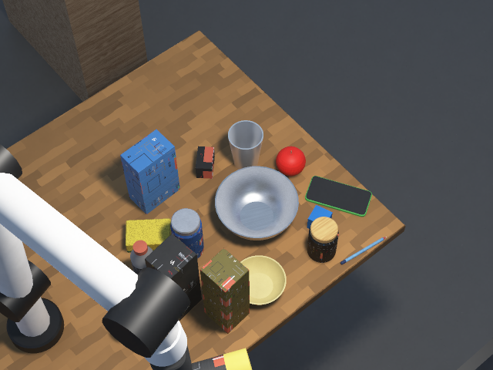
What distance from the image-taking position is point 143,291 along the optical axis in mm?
1293

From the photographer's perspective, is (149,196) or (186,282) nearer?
(186,282)

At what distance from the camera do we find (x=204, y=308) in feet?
6.389

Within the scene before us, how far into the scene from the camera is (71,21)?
2.976 meters

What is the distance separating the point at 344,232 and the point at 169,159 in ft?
1.402

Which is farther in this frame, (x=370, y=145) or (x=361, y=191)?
(x=370, y=145)

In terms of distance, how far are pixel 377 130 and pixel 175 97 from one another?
49.36 inches

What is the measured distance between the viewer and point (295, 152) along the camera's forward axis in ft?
6.924

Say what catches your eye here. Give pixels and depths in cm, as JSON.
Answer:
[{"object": "phone", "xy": [338, 196], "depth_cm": 211.1}, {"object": "jar", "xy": [323, 240], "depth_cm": 194.2}]

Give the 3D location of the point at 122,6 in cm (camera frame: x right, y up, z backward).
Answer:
(-42.1, 60.3, -309.4)

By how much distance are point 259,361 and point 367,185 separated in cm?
75.8

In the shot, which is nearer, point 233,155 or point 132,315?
point 132,315

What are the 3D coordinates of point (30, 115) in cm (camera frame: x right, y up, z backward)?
(-80.0, 25.8, -338.9)

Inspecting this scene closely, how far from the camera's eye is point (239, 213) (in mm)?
2093

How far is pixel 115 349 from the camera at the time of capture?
75.76 inches

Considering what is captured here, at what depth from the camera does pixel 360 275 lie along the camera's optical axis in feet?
9.949

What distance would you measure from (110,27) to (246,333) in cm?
153.3

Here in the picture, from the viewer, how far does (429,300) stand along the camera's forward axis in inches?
117.47
